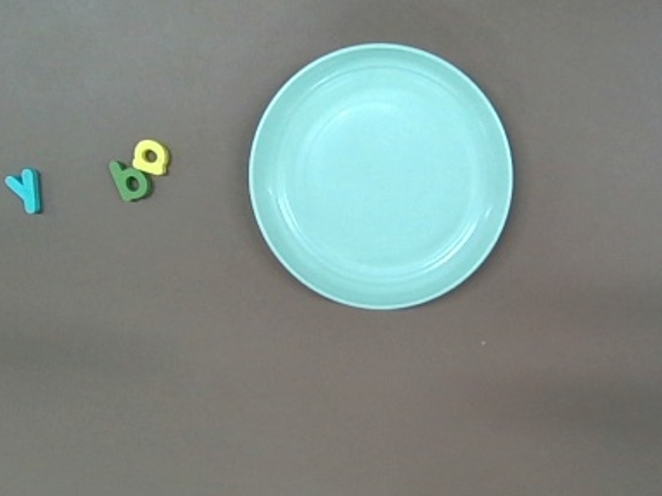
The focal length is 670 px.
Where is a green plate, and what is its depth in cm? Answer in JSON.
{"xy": [379, 156], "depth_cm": 51.4}
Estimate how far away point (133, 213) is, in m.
0.54
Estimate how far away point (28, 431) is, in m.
0.58
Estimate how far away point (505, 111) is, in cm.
51.5
